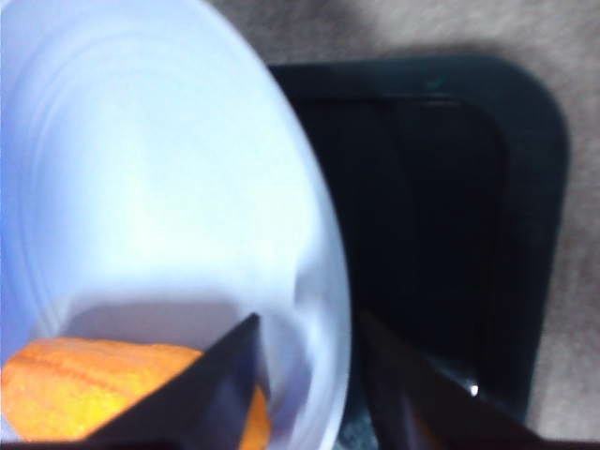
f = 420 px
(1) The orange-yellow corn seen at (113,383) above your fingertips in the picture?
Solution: No.
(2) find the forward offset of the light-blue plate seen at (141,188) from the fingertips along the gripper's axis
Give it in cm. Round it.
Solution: 4 cm from the fingertips.
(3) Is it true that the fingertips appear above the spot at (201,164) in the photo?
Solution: No.
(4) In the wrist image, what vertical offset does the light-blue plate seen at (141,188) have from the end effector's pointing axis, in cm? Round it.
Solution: About 3 cm up.
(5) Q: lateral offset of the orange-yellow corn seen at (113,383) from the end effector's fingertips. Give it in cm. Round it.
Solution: Best guess: 6 cm to the left.
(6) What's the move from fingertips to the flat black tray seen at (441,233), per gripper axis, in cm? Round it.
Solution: To get to the flat black tray seen at (441,233): 4 cm to the right, 3 cm up and 0 cm forward.
